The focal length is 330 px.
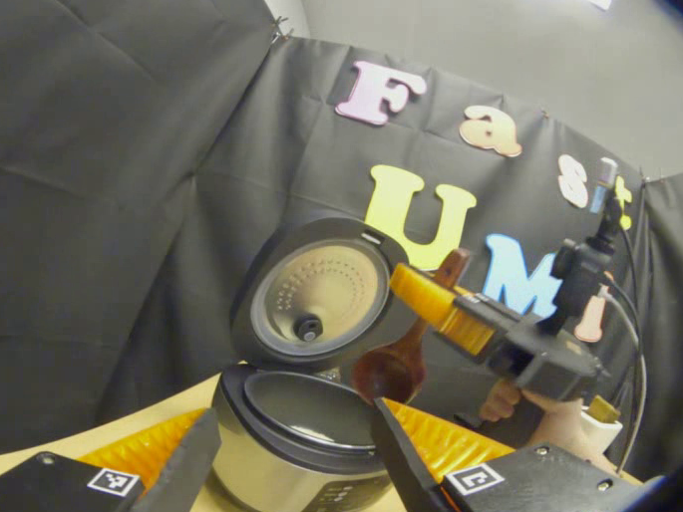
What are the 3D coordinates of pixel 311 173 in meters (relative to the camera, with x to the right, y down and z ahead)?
(-0.091, -0.300, 0.986)

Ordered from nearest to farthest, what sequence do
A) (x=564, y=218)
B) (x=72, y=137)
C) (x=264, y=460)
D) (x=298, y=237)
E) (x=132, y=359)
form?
(x=264, y=460) → (x=298, y=237) → (x=72, y=137) → (x=132, y=359) → (x=564, y=218)

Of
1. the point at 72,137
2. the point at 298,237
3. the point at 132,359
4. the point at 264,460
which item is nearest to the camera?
the point at 264,460

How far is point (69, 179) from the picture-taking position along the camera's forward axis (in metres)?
0.456

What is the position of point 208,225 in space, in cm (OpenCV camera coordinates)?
(-39.1, -10.3, 87.9)

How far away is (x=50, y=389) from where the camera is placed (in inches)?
16.93

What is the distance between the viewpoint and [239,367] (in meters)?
0.399

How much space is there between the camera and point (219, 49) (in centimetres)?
79.6

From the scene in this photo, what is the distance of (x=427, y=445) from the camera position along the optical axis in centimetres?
9.8

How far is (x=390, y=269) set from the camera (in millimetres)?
475

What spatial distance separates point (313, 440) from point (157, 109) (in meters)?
0.872

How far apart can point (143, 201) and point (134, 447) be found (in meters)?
0.780

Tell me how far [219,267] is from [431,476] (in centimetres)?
88.3

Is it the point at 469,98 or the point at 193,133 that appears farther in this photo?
the point at 469,98

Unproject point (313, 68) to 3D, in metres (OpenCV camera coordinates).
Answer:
(-0.083, -0.882, 1.100)

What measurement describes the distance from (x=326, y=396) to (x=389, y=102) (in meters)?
1.161

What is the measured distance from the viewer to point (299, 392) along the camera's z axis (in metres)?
0.432

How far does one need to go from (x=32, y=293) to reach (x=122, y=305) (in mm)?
270

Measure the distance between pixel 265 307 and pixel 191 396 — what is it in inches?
12.57

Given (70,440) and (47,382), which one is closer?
(70,440)

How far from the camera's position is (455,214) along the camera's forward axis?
1004 mm

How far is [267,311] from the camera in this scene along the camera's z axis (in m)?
0.414

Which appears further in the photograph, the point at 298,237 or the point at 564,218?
the point at 564,218
